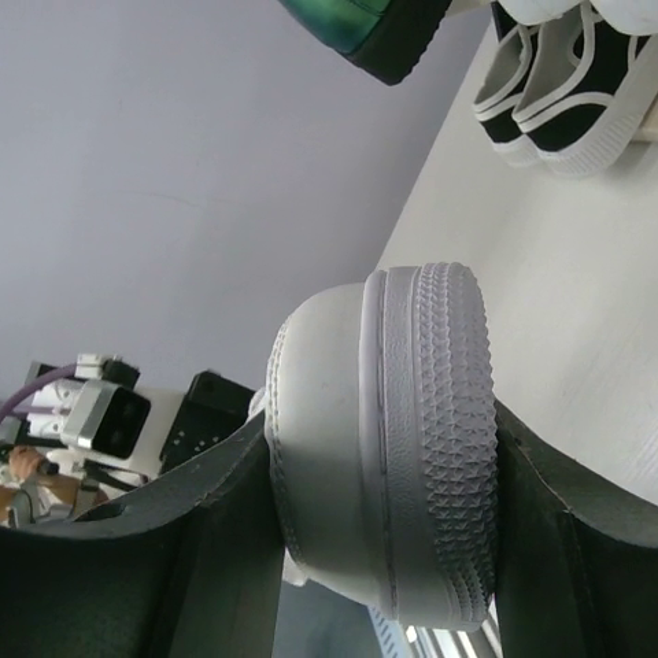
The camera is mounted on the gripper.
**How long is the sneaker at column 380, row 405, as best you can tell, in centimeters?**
7.6 cm

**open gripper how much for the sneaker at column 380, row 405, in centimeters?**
4.4 cm

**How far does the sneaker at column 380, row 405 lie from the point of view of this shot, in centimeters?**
10.7 cm

